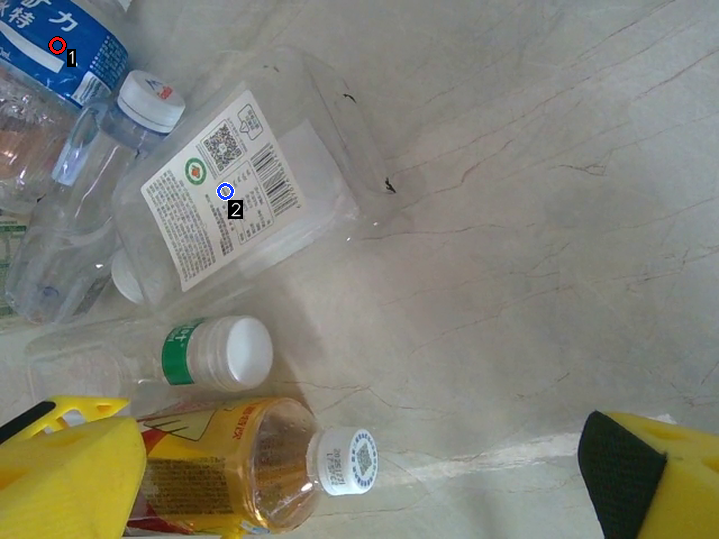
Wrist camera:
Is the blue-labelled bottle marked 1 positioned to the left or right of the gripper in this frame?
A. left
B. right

A

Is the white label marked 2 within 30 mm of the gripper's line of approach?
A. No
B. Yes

A

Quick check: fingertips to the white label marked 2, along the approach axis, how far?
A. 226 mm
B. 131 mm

B

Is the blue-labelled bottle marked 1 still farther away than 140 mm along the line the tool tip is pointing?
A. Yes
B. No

A

